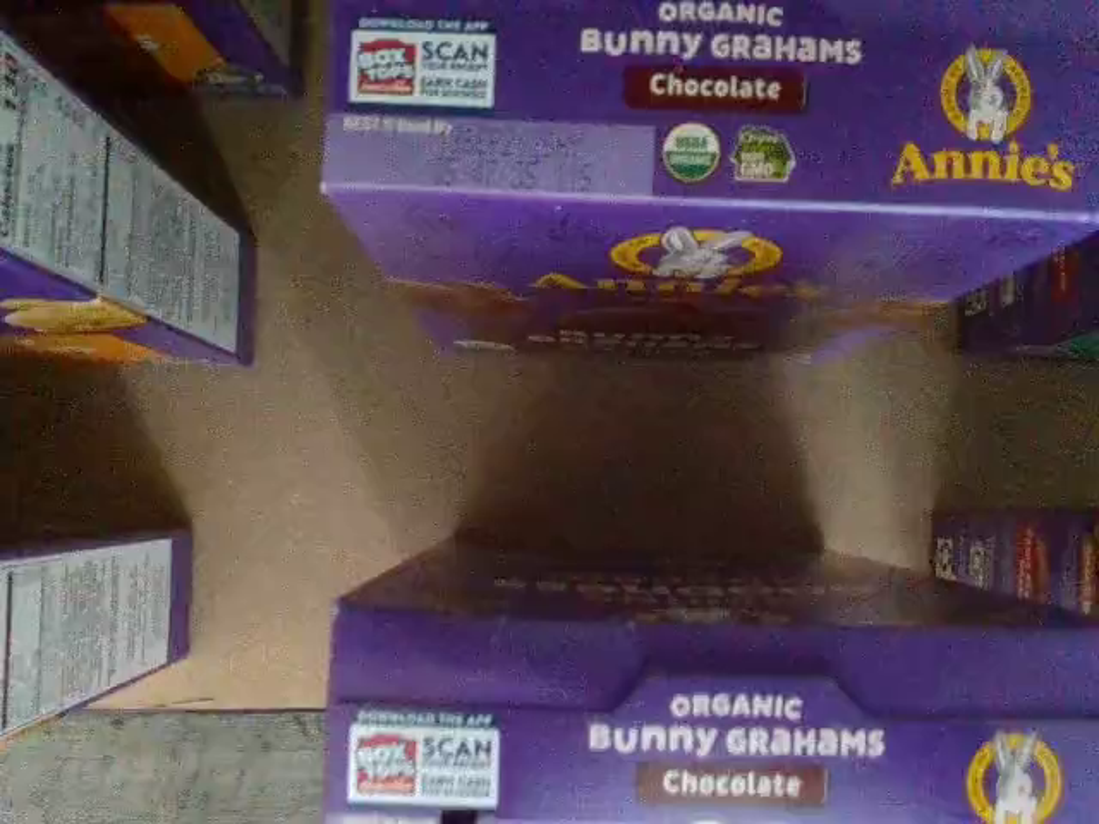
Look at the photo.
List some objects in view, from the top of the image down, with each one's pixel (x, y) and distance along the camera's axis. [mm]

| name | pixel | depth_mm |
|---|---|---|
| purple cracker box | [131, 47] | 331 |
| purple cracker box | [627, 175] | 177 |
| purple cracker box | [105, 254] | 250 |
| purple cracker box | [1048, 308] | 317 |
| purple cracker box | [1048, 557] | 287 |
| purple cracker box | [81, 622] | 283 |
| purple cracker box | [467, 682] | 170 |

